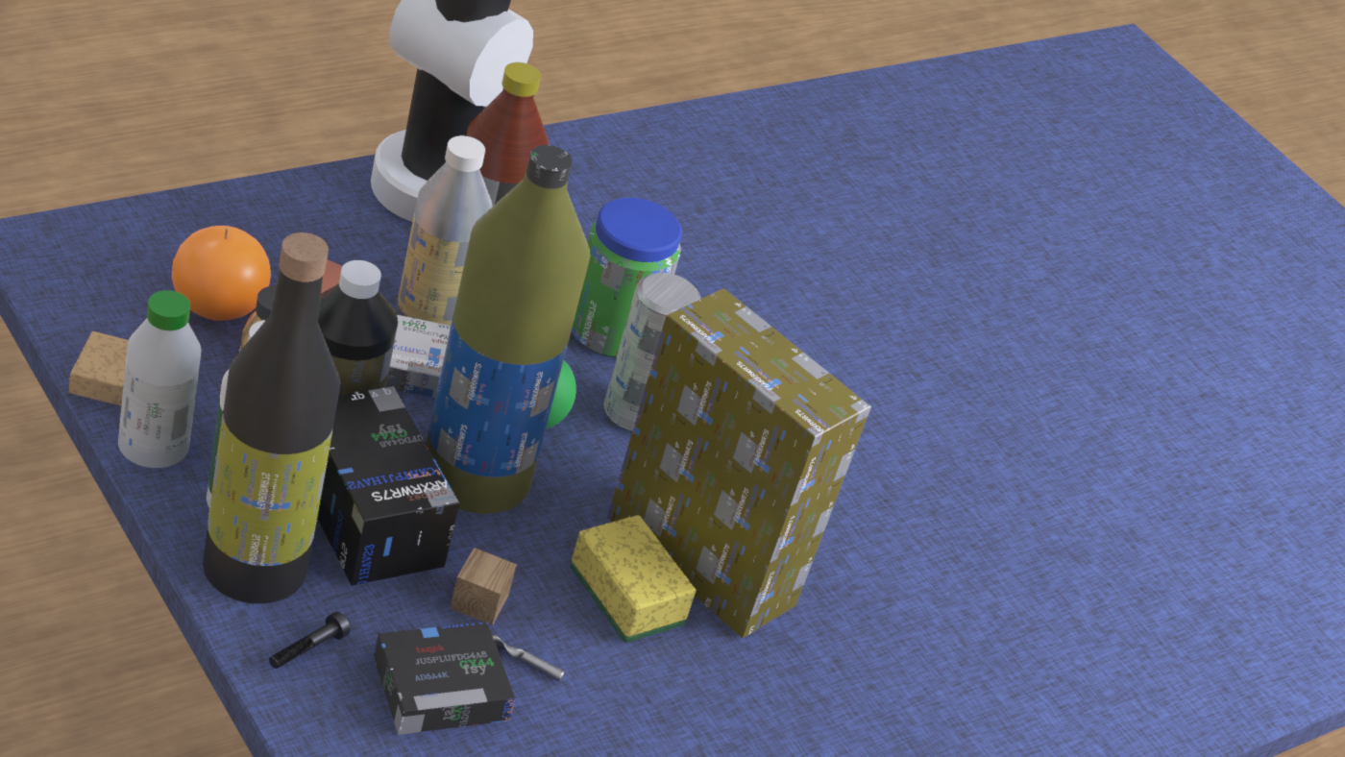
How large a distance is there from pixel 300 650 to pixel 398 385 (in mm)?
307

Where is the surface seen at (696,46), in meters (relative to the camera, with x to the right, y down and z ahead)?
(0.037, -0.504, 3.511)

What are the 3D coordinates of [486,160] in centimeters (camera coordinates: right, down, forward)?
(-15.2, -17.8, 188.9)

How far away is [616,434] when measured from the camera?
1892 millimetres

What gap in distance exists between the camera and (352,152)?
311.3 centimetres

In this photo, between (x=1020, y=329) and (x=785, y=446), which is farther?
(x=1020, y=329)

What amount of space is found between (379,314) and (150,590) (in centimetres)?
81.6

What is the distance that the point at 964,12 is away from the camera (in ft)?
12.387

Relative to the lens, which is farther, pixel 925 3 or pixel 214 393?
pixel 925 3

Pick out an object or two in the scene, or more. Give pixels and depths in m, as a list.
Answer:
- jar (620, 266): 1.897 m

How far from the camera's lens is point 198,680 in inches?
93.50

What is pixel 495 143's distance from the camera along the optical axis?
188.2 centimetres

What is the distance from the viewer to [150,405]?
5.593 ft

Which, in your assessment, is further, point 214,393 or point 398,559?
point 214,393

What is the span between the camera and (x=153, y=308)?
1.668m

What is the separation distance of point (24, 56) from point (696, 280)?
1.412 meters

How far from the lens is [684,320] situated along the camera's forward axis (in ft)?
5.515

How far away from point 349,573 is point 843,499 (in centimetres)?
42.9
